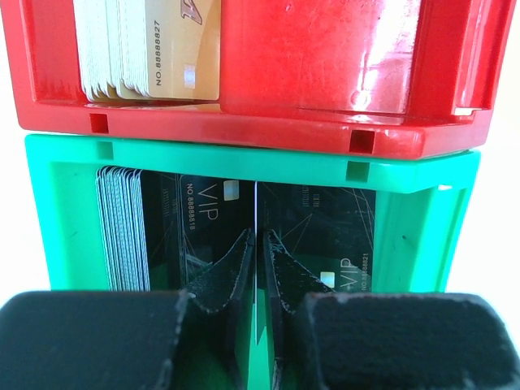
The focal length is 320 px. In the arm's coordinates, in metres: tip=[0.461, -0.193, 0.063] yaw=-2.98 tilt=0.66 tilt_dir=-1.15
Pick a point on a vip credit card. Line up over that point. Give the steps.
Vip credit card: pixel (322, 223)
Where the gripper would land: (265, 223)
Error right in the image ≈ 0.029 m
Error up in the image ≈ 0.000 m
Image right, in the arm's axes = (cos(yaw), sin(yaw)) = (cos(-2.98), sin(-2.98)) = (-0.987, -0.161)
Image up, in the arm's axes = (-sin(yaw), cos(yaw)) = (0.161, -0.987)
Move = error right * image right + error up * image up = 0.029 * (-0.987, -0.161) + 0.000 * (0.161, -0.987) = (-0.029, -0.005) m
Target = tip + move = (0.461, -0.193) + (-0.029, -0.005) = (0.432, -0.198) m
Length of the move = sqrt((-0.029)^2 + (-0.005)^2) = 0.029 m
Lined up before moving (within 0.02 m)? 0.029 >= 0.02, so no
